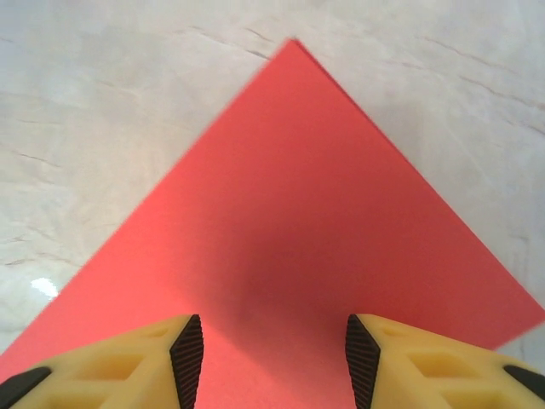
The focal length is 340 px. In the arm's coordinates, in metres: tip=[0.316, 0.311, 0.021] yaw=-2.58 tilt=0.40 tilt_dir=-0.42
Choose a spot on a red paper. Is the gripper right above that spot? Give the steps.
Red paper: at (294, 223)
Where the gripper would land: (280, 317)
Offset right in the image ≈ 0.005 m
Offset up in the image ≈ 0.029 m
Image right, in the arm's axes = (cos(yaw), sin(yaw)) = (cos(-2.58), sin(-2.58)) = (-0.846, -0.533)
Image up, in the arm's axes = (-sin(yaw), cos(yaw)) = (0.533, -0.846)
Move = offset right × image right + offset up × image up = 0.005 × (-0.846, -0.533) + 0.029 × (0.533, -0.846) = (0.011, -0.027) m
New position = tip + move = (0.316, 0.311) + (0.011, -0.027) = (0.327, 0.284) m
Distance to move = √(0.011² + (-0.027)²) = 0.029 m
Lined up (within 0.02 m)? 0.029 ≥ 0.02, so no
